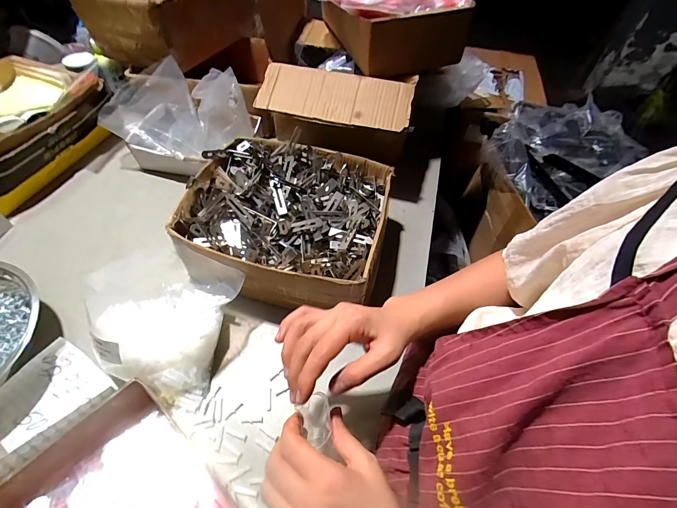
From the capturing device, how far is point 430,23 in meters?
0.668

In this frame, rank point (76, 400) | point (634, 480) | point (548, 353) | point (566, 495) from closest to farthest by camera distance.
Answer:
point (634, 480), point (566, 495), point (548, 353), point (76, 400)

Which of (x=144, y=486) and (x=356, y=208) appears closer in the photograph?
(x=144, y=486)

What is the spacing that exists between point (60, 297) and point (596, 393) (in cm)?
69.2

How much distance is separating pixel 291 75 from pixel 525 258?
1.804ft

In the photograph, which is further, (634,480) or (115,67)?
(115,67)

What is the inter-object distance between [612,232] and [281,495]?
1.078 feet

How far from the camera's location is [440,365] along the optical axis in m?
0.289

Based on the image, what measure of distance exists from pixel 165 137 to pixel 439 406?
0.745 metres

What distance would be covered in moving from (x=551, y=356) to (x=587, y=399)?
0.028 metres

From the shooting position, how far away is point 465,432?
9.48 inches

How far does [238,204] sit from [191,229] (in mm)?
85

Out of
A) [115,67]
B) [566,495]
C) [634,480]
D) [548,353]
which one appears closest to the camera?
[634,480]

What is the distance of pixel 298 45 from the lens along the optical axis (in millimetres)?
734

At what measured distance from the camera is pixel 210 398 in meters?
0.463

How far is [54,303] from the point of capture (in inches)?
21.13

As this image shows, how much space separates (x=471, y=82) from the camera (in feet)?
3.361

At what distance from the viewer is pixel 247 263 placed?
465 millimetres

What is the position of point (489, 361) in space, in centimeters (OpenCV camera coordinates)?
(11.0, 7.9, 24.6)

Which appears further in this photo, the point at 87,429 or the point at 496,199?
the point at 496,199

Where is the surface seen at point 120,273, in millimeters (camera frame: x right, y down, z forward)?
(-372, 34, 573)

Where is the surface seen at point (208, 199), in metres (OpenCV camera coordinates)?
(-0.221, -0.093, 0.573)

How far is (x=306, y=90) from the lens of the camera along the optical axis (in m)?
0.626
